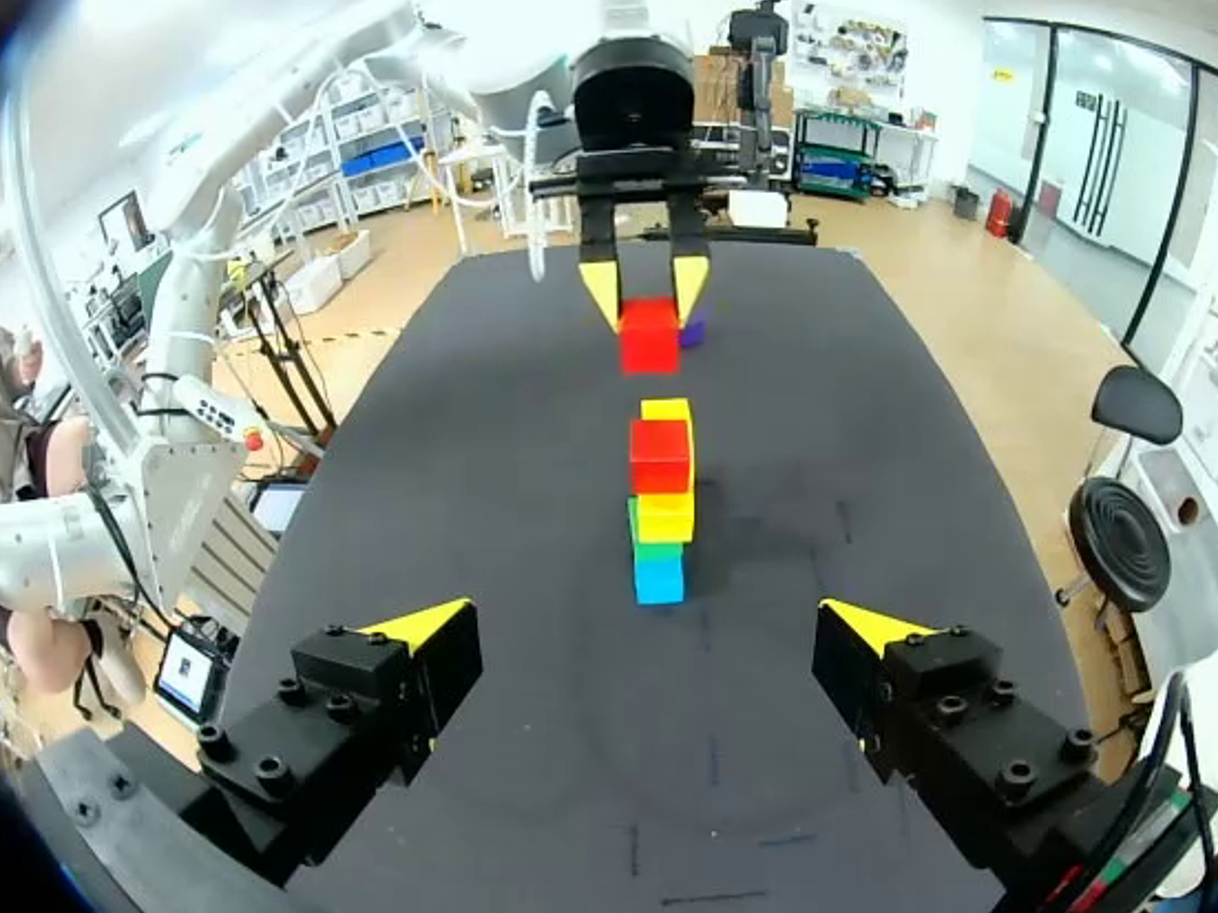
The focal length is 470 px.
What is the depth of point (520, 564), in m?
0.319
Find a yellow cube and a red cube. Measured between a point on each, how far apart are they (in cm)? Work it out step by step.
Yellow cube: pixel (662, 513), depth ≈ 25.4 cm
Red cube: pixel (646, 317), depth ≈ 24.4 cm
Gap across the image ≈ 10.6 cm
Depth gap = 25.4 − 24.4 = 1.0 cm
Distance = √(gap across the image² + depth gap²) = √(10.6² + 1.0²) = 10.6 cm
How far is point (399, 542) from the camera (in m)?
0.329
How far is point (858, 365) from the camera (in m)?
0.483
